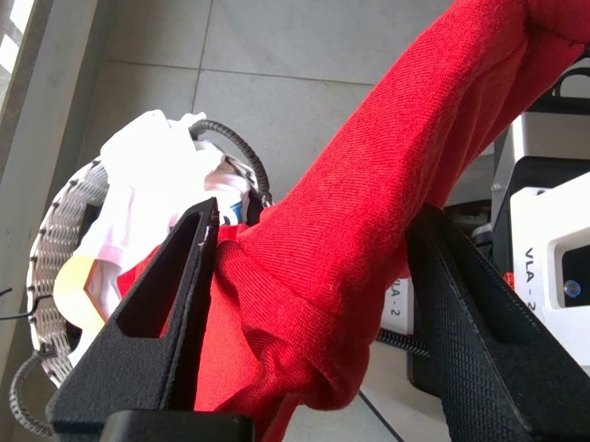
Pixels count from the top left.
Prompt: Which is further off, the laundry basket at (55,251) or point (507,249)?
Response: the laundry basket at (55,251)

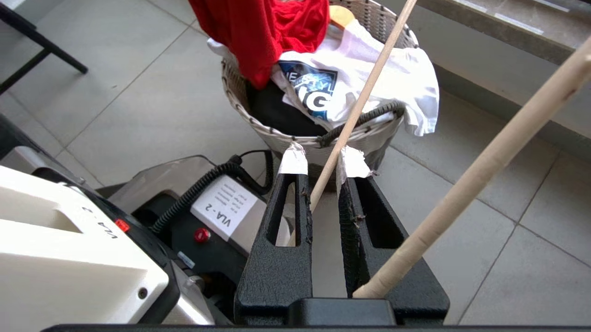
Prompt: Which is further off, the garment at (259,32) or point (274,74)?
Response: point (274,74)

